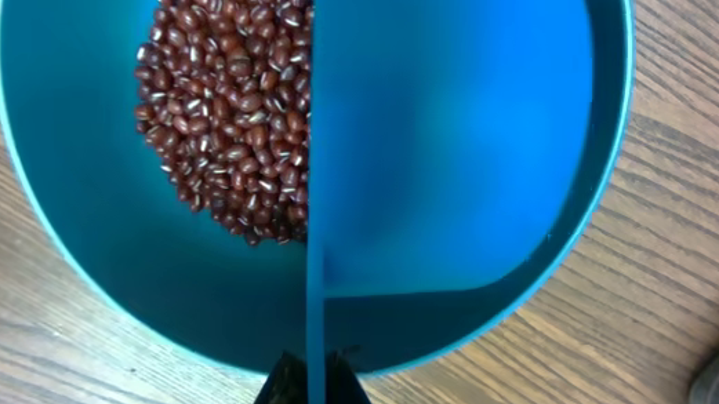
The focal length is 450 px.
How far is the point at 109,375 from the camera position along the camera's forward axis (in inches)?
10.01

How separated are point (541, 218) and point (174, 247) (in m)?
0.13

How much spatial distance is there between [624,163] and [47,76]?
242 mm

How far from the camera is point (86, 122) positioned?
0.14 metres

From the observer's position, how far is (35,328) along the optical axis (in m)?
0.25

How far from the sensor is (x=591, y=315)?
245mm

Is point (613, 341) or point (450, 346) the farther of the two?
point (613, 341)

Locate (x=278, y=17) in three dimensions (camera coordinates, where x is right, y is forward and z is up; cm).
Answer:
(-2.9, 15.6, 6.5)

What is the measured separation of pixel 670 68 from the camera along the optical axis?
21.4 cm

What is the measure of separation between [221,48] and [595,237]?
0.20 m

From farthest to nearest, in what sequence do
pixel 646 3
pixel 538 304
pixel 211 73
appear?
1. pixel 538 304
2. pixel 646 3
3. pixel 211 73

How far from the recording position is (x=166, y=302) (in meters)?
0.14

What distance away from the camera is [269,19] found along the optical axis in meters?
0.16

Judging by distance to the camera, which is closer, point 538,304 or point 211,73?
point 211,73

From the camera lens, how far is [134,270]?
14.3 cm

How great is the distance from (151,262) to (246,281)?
0.04 metres

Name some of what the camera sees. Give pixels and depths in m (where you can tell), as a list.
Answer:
- blue scoop (439, 134)
- bowl (64, 232): 0.129 m
- beans (231, 108): 0.159 m

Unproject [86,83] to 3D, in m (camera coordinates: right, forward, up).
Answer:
(-0.091, 0.142, 0.039)
